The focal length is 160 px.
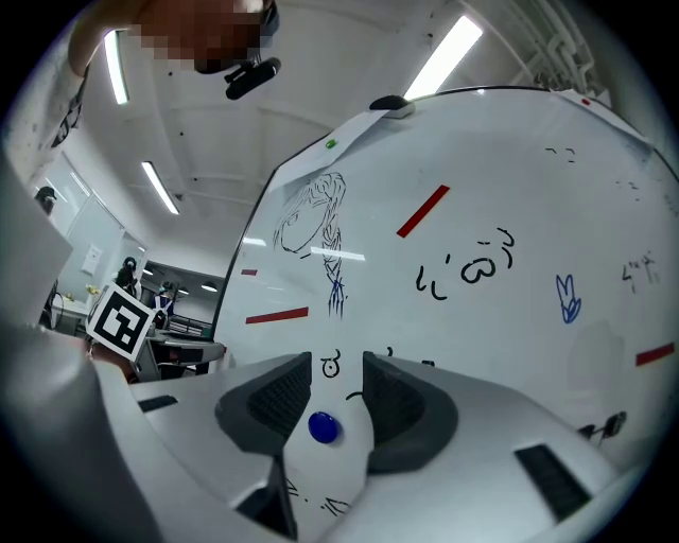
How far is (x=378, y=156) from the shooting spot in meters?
0.225

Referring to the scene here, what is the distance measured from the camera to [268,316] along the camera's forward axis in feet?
0.663

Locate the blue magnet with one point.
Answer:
(323, 427)

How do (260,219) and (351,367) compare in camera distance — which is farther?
(260,219)

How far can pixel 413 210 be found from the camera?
15.4 cm

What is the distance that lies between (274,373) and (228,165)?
143.45 inches

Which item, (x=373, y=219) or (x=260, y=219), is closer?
(x=373, y=219)

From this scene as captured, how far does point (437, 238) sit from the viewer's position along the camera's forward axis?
0.427 feet

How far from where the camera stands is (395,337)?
118 millimetres

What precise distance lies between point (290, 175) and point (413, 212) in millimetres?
308

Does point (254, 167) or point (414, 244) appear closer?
point (414, 244)

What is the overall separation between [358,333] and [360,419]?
7.3cm

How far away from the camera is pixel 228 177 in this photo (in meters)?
2.518

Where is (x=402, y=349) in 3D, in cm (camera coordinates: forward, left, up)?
(11.1, -4.8, -5.9)

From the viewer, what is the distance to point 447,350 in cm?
9.5

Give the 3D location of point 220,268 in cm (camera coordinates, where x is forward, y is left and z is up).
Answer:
(344.8, 298.0, 9.5)

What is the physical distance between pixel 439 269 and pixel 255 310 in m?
0.243

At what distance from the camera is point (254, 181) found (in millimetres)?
2666
